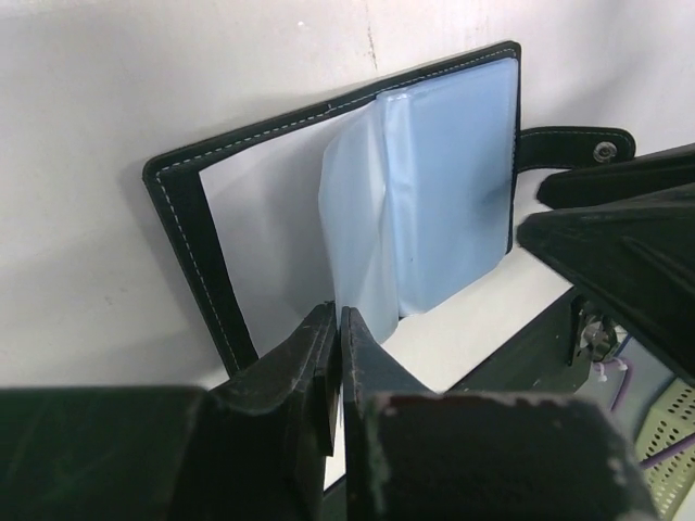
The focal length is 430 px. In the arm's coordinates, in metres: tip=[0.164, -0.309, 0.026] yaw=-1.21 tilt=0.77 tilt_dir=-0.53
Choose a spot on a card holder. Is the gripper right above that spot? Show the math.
Card holder: pixel (235, 194)
Spot straight below the gripper: (322, 298)
Offset right in the picture ≈ -0.027 m
Offset up in the picture ≈ 0.043 m
Picture right, in the arm's axes = (cos(yaw), sin(yaw)) = (cos(-1.21), sin(-1.21)) = (0.353, -0.936)
Picture up, in the arm's axes = (-sin(yaw), cos(yaw)) = (0.936, 0.353)
Move = offset right * picture right + offset up * picture up = -0.027 * (0.353, -0.936) + 0.043 * (0.936, 0.353) = (0.031, 0.040) m
New position = tip + move = (0.164, -0.309) + (0.031, 0.040) = (0.195, -0.269) m
Length of the move = sqrt(0.031^2 + 0.040^2) = 0.051 m
Lined up (within 0.02 m)? 0.051 >= 0.02, so no
